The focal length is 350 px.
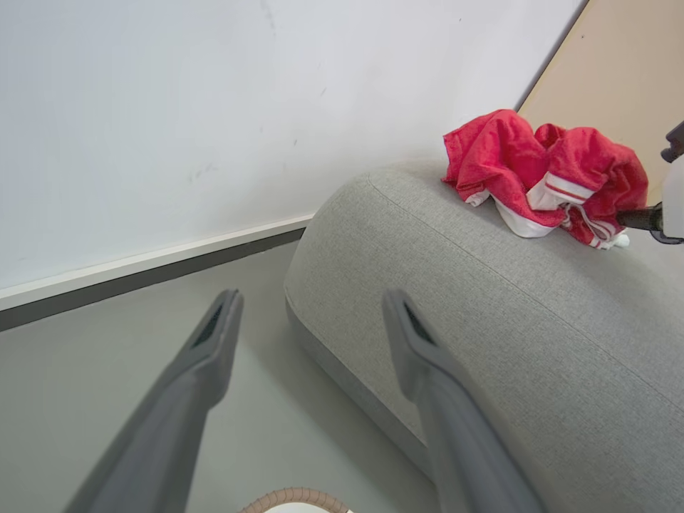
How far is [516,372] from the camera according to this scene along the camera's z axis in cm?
35.2

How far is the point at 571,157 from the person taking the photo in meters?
0.37

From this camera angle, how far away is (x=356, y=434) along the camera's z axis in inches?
20.25

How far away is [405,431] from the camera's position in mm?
448

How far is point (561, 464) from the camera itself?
34.0 cm

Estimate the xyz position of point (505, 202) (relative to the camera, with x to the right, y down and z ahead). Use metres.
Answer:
(0.181, -0.059, 0.407)

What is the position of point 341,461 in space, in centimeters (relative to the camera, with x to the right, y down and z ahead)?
(0.0, 28.8, 47.3)

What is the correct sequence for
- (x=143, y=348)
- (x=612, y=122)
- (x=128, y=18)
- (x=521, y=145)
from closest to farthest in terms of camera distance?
(x=128, y=18) < (x=521, y=145) < (x=143, y=348) < (x=612, y=122)

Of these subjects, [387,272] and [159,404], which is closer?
[159,404]

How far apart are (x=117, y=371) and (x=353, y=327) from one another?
1.075 ft

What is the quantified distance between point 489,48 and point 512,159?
76.5 centimetres

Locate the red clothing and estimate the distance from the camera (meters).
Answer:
[531, 168], 0.415 meters

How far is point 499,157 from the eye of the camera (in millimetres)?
422

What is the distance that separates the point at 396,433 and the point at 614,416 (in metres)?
0.24

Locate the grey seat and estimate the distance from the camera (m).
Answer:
[559,343], 0.343 m

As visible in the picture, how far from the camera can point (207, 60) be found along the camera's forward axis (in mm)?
424

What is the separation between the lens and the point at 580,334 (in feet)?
1.13

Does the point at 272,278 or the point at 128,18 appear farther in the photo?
the point at 272,278

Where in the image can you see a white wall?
(60, 142)

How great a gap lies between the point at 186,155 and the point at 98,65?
16.0cm
